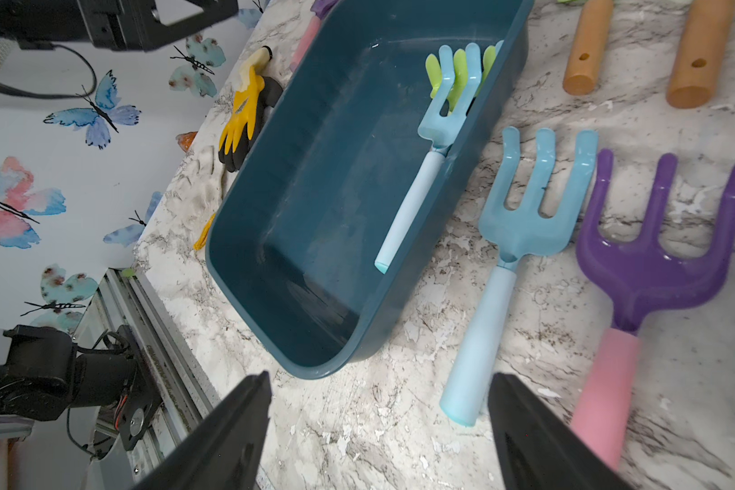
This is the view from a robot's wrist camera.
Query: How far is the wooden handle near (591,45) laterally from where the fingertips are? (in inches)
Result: Roughly 6.5 inches right.
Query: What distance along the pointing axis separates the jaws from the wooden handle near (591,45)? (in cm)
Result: Around 20.1 centimetres to go.
